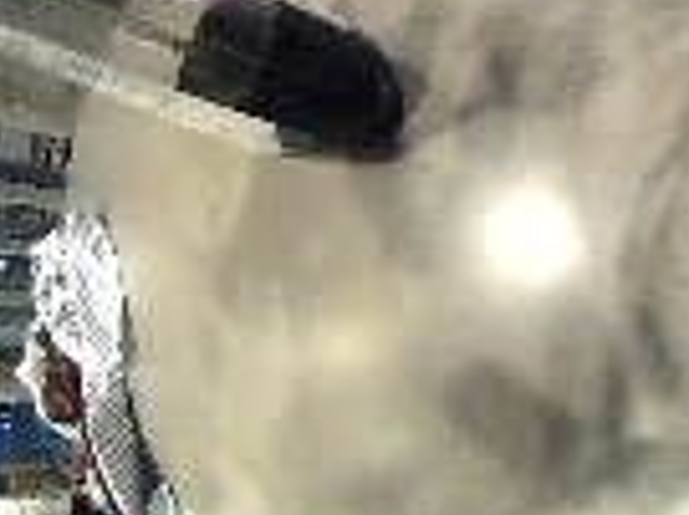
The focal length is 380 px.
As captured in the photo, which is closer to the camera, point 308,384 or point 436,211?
point 436,211

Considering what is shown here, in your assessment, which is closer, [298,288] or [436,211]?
[436,211]

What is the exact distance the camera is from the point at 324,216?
0.170 metres

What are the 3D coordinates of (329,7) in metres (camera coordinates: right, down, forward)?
(-0.018, -0.120, 0.175)

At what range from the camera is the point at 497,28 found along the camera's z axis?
10.9 cm

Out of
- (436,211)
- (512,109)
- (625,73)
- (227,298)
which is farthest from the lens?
(227,298)

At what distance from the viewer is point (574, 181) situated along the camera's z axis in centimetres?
9.2

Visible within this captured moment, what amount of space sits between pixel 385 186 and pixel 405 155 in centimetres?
1.4

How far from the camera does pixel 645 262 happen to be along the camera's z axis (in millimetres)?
78

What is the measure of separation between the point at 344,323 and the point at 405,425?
0.046 metres

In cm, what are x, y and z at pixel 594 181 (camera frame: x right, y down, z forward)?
(6.6, -2.0, 8.8)

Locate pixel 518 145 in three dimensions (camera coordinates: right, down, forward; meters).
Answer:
(0.050, -0.034, 0.105)

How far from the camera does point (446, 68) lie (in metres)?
0.124

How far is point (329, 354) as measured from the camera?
169 mm

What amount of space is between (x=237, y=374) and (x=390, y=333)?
0.405 ft

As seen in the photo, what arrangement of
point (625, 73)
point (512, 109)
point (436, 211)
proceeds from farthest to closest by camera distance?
point (436, 211) > point (512, 109) > point (625, 73)

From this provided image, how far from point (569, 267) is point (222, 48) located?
10.9 centimetres

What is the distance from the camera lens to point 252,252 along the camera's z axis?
212 millimetres

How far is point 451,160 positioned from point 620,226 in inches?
2.36

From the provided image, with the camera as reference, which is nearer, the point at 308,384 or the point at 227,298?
the point at 308,384

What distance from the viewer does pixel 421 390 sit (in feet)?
0.441

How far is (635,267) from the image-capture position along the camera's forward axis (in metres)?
0.080

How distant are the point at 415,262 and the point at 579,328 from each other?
6.0cm
